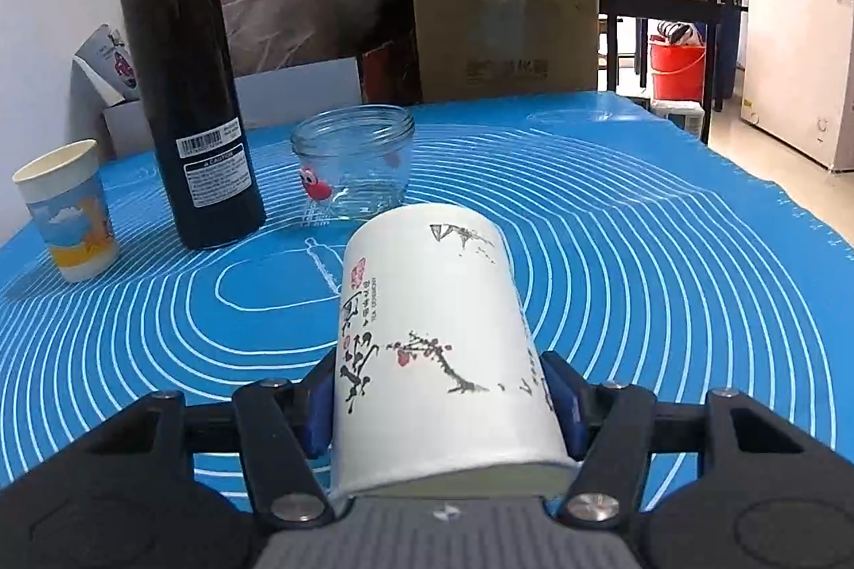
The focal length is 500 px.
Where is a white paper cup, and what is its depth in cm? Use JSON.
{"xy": [444, 407], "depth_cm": 9.5}
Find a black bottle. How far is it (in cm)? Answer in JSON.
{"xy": [170, 0], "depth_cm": 23.9}
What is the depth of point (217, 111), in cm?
28.1
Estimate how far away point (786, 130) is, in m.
1.658
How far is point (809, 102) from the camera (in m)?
1.484
